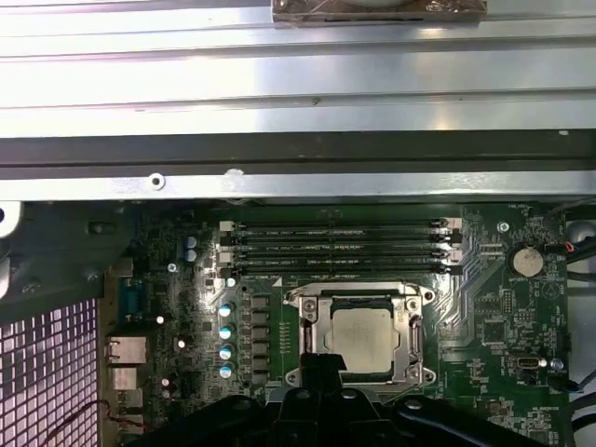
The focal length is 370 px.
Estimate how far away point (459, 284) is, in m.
0.256
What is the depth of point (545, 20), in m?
0.276
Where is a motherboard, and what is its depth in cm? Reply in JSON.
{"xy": [440, 300], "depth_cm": 25.6}
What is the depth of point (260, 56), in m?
0.281
